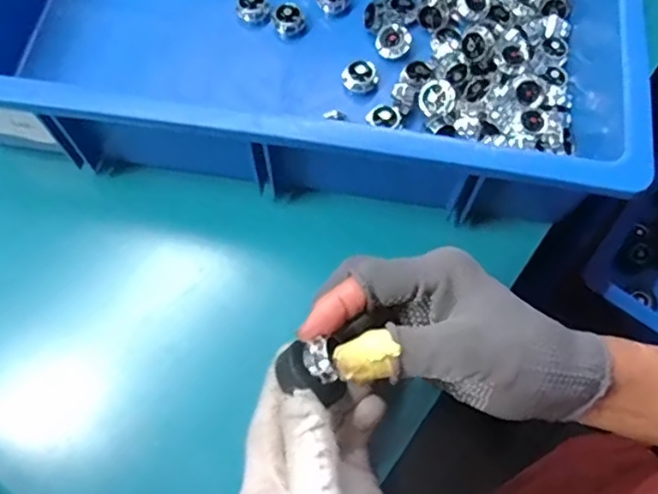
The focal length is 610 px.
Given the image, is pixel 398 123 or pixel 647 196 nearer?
pixel 398 123

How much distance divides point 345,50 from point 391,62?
0.121ft

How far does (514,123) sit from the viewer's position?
0.416 metres

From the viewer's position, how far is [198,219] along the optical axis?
47.6 centimetres

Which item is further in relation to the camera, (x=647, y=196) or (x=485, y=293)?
(x=647, y=196)

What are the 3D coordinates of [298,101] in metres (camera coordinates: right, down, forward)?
(-0.022, -0.108, 0.456)

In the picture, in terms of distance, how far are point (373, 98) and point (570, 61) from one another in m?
0.153

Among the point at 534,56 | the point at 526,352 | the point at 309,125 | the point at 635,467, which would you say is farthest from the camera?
the point at 534,56

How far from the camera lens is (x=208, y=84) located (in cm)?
46.4

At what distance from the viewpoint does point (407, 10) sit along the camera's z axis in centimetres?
47.2

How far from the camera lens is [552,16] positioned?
458 millimetres

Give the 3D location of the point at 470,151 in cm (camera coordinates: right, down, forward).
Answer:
(8.0, -5.4, 34.0)

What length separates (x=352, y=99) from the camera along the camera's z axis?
45.5cm

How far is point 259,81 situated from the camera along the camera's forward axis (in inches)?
18.27

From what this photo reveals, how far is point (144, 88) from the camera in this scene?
18.02 inches

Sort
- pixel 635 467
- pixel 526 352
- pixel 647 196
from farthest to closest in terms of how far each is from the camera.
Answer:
pixel 647 196, pixel 635 467, pixel 526 352

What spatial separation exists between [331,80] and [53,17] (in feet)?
0.724

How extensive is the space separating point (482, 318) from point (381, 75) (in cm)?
22.2

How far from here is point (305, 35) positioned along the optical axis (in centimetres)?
47.4

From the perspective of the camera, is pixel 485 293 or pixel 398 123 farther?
pixel 398 123

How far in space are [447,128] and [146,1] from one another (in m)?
0.273

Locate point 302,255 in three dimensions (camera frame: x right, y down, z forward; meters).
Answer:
(-0.022, 0.007, 0.501)

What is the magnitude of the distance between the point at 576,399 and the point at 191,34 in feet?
1.254
